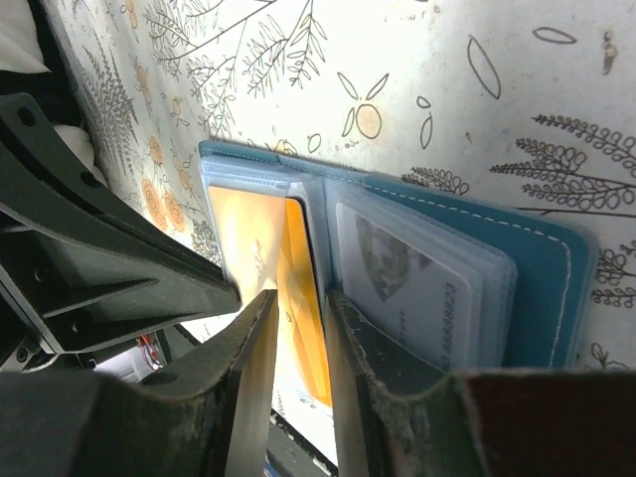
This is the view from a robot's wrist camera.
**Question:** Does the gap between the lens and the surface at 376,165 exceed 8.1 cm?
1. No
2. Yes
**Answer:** 2. Yes

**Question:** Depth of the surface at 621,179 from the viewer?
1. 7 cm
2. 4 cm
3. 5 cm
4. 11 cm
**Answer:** 1. 7 cm

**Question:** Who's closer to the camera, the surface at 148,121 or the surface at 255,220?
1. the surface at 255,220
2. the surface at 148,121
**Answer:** 1. the surface at 255,220

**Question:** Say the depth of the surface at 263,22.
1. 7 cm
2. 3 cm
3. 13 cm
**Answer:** 3. 13 cm

